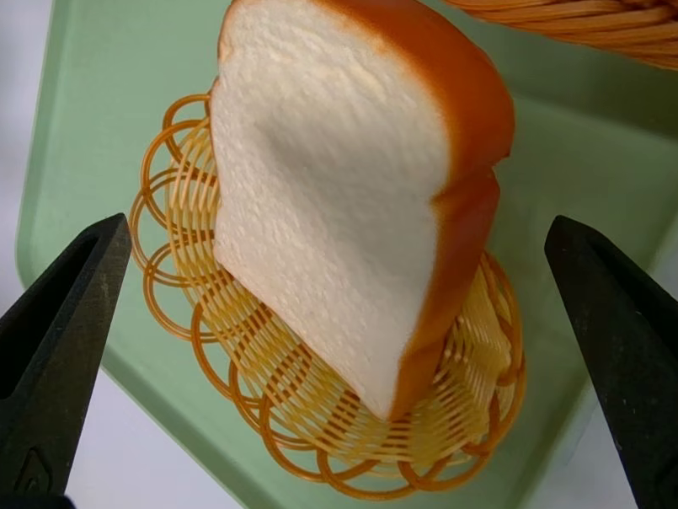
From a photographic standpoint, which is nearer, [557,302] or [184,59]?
[557,302]

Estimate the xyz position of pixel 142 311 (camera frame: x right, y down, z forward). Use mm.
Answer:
(-123, 35, 331)

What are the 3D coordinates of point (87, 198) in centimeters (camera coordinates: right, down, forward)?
(-17.3, -3.8, 36.0)

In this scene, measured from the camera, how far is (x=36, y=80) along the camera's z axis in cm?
39.7

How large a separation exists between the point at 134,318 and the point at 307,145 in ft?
0.744

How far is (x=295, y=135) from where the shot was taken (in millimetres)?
161

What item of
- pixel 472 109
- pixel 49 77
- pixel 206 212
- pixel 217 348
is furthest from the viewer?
pixel 49 77

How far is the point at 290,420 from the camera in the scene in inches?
8.23

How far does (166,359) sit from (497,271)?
22.2cm

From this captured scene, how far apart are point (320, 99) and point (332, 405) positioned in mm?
119

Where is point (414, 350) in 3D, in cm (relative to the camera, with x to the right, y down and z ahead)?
(2.3, 3.0, 17.5)

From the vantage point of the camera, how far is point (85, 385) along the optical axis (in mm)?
92

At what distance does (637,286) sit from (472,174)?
0.047 meters

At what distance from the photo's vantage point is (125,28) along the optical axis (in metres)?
0.328

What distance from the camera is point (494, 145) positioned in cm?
13.2

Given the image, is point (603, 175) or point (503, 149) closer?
point (503, 149)

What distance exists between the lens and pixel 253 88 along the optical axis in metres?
0.166

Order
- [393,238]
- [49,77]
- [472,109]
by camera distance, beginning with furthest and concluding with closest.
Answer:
[49,77] → [393,238] → [472,109]

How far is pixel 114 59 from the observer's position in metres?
0.336

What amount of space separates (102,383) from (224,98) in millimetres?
263

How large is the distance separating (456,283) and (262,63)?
0.084 m

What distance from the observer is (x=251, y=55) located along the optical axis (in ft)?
0.526
